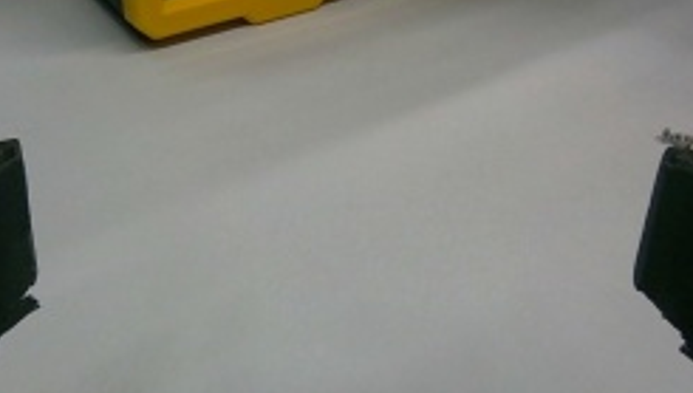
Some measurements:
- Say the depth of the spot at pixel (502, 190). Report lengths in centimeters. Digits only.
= 28.8
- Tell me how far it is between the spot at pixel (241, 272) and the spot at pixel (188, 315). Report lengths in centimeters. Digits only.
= 2.7
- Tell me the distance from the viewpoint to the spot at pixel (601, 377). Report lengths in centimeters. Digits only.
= 22.4
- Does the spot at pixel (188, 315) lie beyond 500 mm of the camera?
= no
